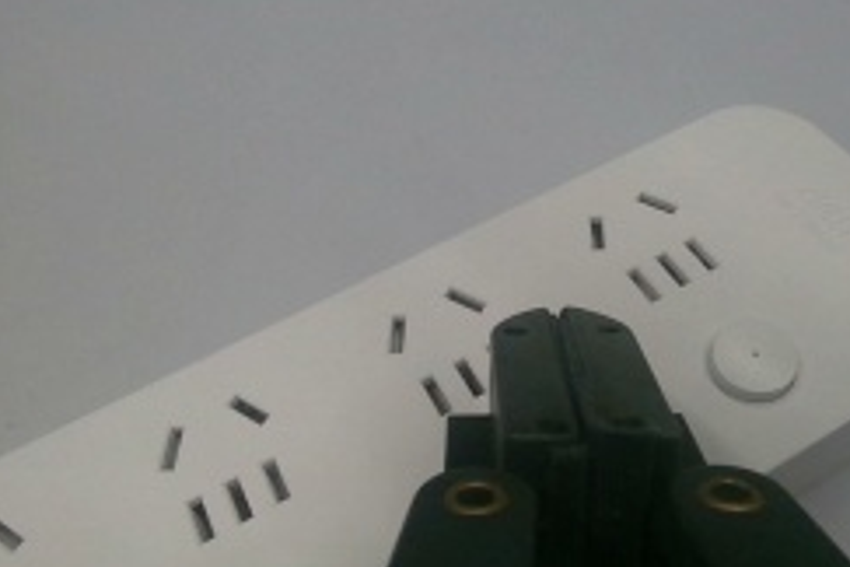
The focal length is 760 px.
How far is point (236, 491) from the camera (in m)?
0.123
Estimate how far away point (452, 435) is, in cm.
9.0
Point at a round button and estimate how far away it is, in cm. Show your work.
Location: (753, 362)
Opposite edges: (714, 338), (787, 387)
Size in the image = √((787 - 714)² + (387 - 338)²) = 88 px
Actual size ≈ 1.4 cm
Distance = focal length × actual size / size in the image = 760 × 1.4 / 88 = 12.1 cm
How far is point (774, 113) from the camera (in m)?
0.155
